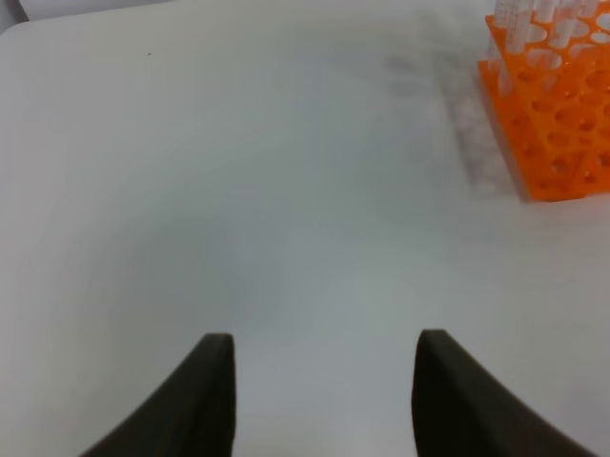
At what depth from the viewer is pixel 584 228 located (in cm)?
40.2

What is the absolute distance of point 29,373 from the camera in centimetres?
36.1

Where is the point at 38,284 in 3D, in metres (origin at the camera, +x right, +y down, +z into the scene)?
(-0.185, 0.040, 0.405)

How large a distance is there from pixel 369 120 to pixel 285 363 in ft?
0.732

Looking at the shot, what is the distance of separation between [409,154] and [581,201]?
12.8 centimetres

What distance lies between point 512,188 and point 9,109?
1.431ft

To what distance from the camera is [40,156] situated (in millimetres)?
485

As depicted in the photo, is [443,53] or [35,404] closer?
[35,404]

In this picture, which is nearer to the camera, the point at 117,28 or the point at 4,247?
the point at 4,247

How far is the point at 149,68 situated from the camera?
0.550 m

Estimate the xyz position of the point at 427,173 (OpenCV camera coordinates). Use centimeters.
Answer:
(9.3, -4.0, 44.3)

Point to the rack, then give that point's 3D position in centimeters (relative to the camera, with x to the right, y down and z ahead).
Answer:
(558, 125), at (16.6, -6.7, 38.6)

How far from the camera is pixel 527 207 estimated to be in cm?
41.7

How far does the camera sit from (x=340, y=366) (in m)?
0.354

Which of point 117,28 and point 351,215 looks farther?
point 117,28

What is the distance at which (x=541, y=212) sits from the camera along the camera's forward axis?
0.413 metres

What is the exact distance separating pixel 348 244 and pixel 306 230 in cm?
3.3

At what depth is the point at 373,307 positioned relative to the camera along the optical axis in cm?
37.8
